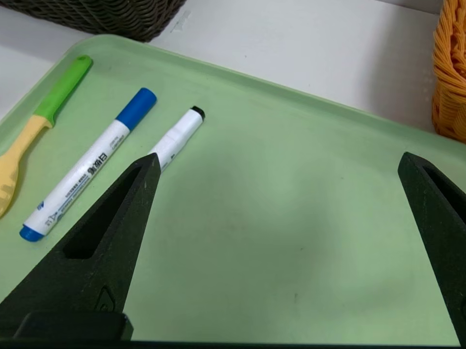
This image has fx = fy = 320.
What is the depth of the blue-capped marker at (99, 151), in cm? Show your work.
True size ~ 14.3 cm
Opposite edges: (26, 239), (150, 91)
Size in pixels = sqrt((150 - 26)**2 + (239 - 91)**2) = 193 px
Distance from the camera = focal length * true size / size in pixels = 320 * 14.3 / 193 = 23.7 cm
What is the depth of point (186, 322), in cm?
20.3
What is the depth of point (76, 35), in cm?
32.6
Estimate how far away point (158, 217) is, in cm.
23.2
